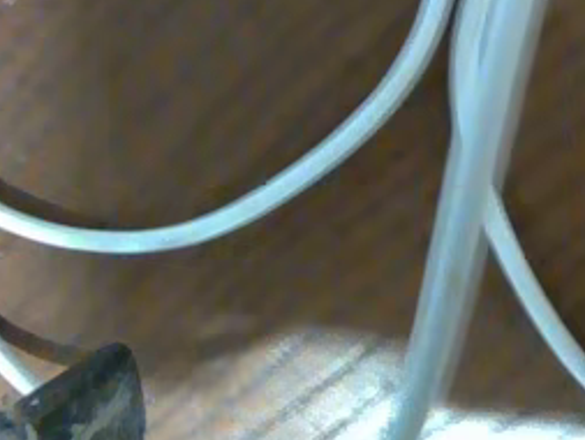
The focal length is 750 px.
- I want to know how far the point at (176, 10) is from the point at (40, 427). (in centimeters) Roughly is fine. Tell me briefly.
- approx 5 centimetres
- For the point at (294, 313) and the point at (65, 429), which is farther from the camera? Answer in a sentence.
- That would be the point at (294, 313).
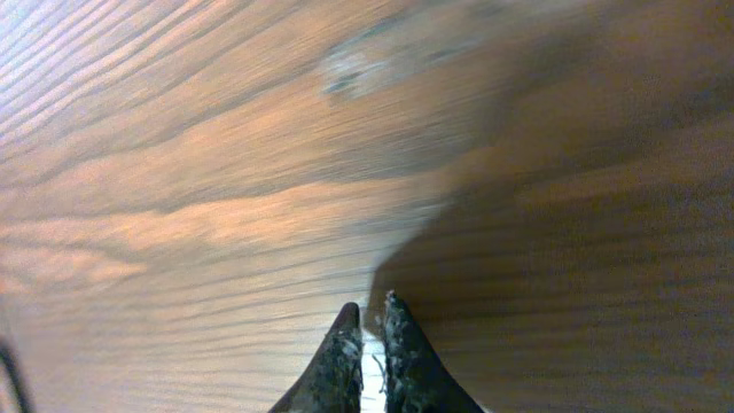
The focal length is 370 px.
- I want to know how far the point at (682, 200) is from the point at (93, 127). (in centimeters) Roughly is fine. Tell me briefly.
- approx 20 centimetres
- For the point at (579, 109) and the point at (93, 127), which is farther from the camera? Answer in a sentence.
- That would be the point at (93, 127).
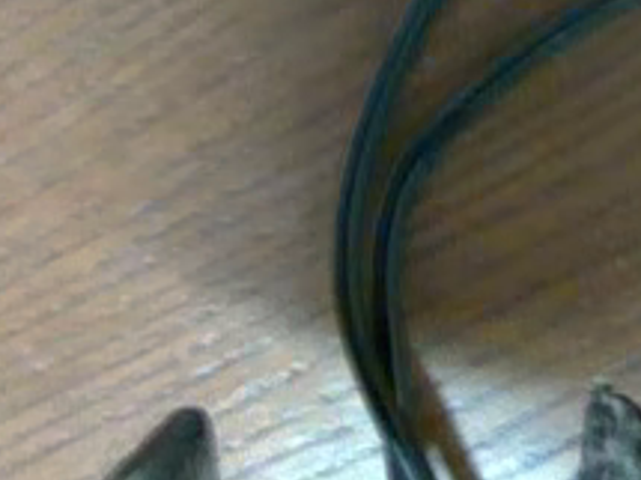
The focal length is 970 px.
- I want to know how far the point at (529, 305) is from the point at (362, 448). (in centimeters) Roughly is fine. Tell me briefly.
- approx 3 centimetres
